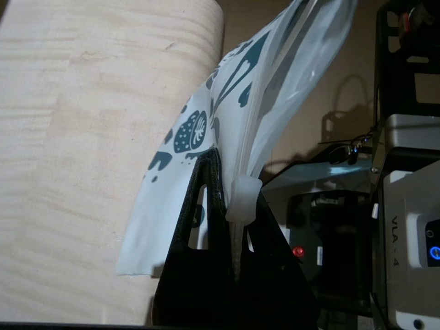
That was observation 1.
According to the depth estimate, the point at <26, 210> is 211 mm from the camera.
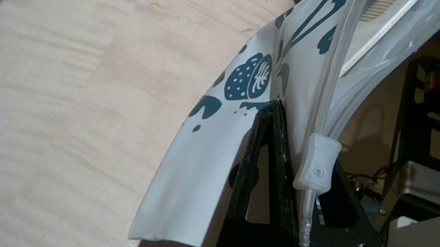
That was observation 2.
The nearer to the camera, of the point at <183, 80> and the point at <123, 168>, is the point at <123, 168>.
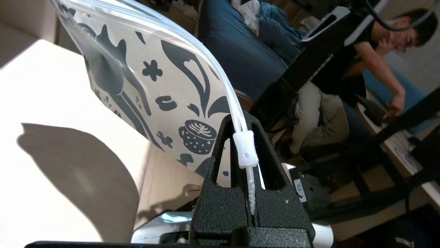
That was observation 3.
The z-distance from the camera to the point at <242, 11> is 2019 mm.
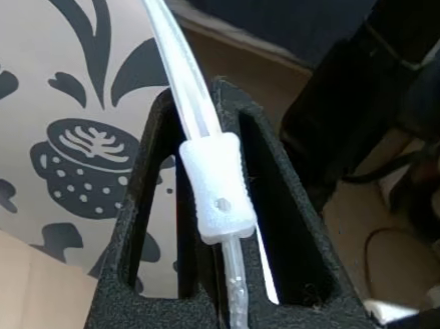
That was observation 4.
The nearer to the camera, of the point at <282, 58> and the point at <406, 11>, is the point at <406, 11>.
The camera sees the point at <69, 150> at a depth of 174 mm.
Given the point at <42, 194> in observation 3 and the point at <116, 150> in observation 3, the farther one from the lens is the point at <116, 150> in observation 3.
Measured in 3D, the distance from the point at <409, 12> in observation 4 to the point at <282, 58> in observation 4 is 1018 mm.
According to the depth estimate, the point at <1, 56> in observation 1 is 256 mm from the camera.
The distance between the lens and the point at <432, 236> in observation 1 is 408 mm.
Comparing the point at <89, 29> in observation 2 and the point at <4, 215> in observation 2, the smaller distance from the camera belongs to the point at <4, 215> in observation 2.
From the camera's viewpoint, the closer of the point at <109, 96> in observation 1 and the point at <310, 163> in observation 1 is the point at <109, 96> in observation 1.
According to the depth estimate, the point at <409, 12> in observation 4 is 545 mm from the camera.
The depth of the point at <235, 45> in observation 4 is 1519 mm.
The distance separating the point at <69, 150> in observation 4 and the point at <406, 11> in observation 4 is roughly 437 mm.
